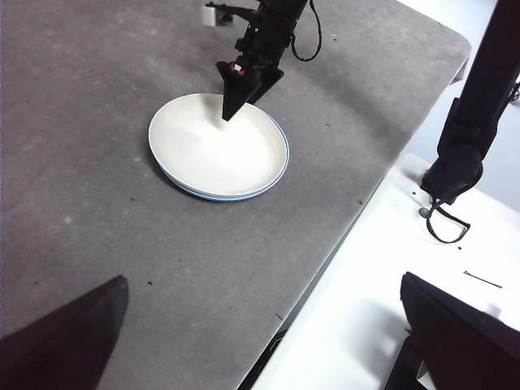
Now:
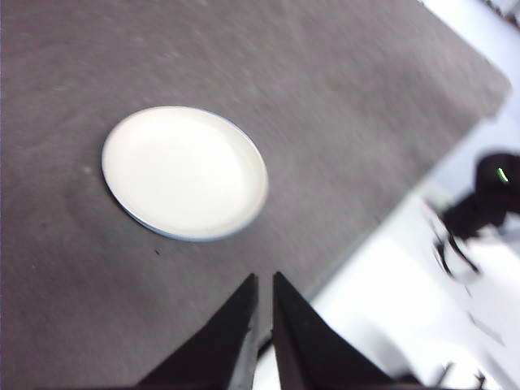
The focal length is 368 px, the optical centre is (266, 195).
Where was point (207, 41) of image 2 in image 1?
[164, 67]
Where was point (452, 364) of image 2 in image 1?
hidden
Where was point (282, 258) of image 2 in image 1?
[274, 258]
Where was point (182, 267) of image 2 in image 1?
[179, 288]
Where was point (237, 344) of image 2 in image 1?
on the gripper
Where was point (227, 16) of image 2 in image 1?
[180, 40]
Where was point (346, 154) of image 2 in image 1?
[318, 146]
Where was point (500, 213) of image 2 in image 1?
[473, 170]
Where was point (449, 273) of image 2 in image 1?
[440, 238]
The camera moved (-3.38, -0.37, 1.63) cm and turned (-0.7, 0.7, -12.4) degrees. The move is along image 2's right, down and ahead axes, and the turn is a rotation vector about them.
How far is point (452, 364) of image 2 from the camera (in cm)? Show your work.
Match in image 1: hidden, so can't triangulate
Depth by eye ~ 47.1 cm
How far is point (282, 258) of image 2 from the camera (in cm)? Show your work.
Match in image 1: (274, 258)
Lens distortion: small
Without the rotation = (274, 258) rotated by (0.7, -0.7, 12.4) degrees = (256, 253)
Shift in x = 256 - 282 = -26 px
Pixels from centre = 256 - 266 = -10 px
Depth = (focal length * move right - pixels from centre * move ahead) / shift = (368 * (-3.38) - (-10) * 1.63) / (-26) = (-1243.84 - (-16.3)) / (-26) = -1227.54 / (-26) = 47.2 cm
